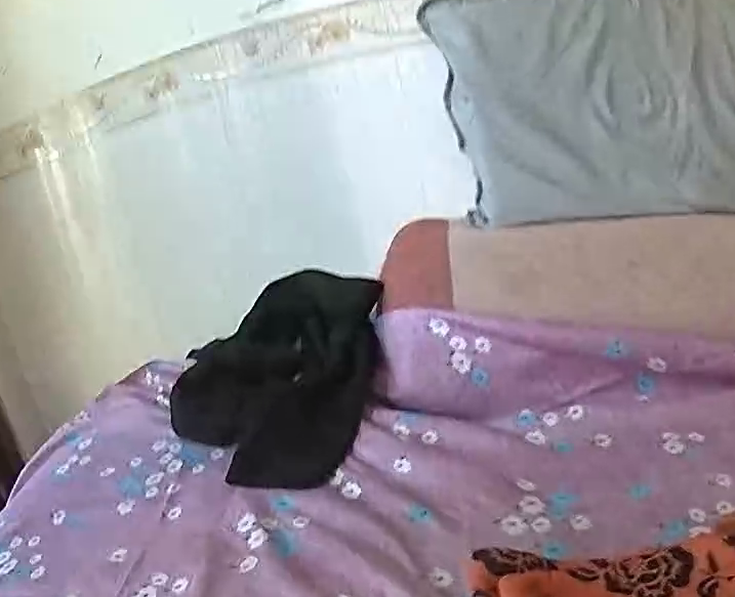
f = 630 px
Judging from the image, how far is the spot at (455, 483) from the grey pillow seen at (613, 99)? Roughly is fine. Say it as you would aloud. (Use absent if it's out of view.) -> fifty-nine centimetres
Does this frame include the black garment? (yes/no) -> yes
